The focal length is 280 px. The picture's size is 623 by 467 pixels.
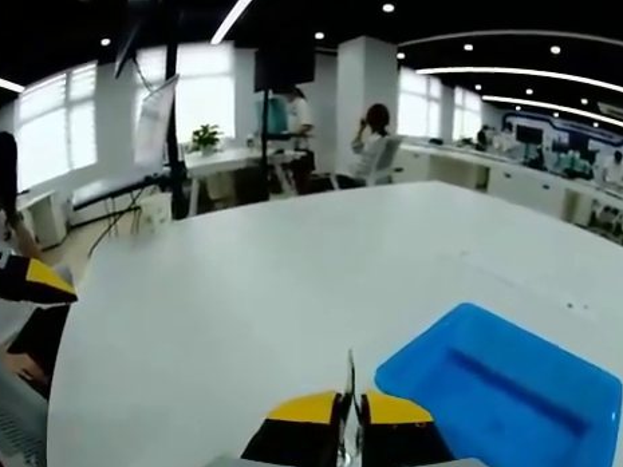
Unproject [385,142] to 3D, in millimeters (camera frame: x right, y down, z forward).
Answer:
(518, -671, 1942)

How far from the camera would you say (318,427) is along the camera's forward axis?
0.229 feet

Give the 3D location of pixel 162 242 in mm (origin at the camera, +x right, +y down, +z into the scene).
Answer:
(-293, 13, 503)

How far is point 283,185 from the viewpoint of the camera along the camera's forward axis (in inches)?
93.89

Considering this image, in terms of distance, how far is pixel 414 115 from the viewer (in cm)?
505.8

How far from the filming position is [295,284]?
35.3 centimetres

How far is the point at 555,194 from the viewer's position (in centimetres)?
171.5

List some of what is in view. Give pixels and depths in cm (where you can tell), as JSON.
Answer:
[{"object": "tweezers", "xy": [347, 396]}, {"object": "container", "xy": [504, 402], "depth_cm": 15.7}]

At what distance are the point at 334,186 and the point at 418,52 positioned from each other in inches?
158.94

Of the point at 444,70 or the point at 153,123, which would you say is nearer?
the point at 153,123

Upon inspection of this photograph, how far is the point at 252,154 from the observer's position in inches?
86.93

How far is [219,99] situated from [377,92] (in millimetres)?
2506

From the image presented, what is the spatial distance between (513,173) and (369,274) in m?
2.490

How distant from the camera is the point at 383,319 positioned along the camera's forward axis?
10.99 inches

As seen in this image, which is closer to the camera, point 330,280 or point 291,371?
point 291,371

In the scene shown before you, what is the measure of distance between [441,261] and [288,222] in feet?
1.012

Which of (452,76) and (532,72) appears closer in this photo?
(532,72)

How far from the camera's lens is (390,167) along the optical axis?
2.256 metres
